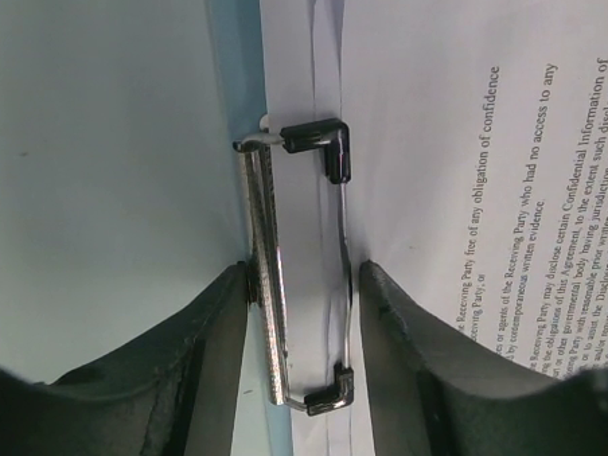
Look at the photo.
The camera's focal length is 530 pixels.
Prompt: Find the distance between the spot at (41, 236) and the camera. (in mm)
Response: 138 millimeters

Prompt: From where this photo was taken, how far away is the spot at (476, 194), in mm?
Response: 137 millimeters

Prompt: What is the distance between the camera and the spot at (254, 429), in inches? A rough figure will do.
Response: 7 inches

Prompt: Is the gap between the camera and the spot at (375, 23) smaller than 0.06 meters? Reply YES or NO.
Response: NO

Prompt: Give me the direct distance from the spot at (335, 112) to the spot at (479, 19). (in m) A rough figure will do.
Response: 0.04 meters

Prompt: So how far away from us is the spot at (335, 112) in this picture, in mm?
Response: 123 millimeters

